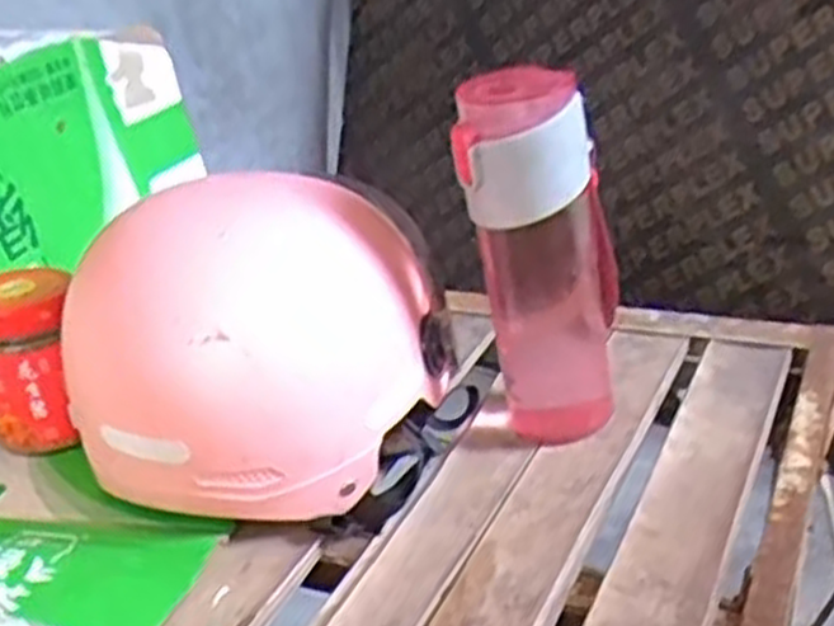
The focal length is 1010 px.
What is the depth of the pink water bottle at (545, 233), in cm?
60.8
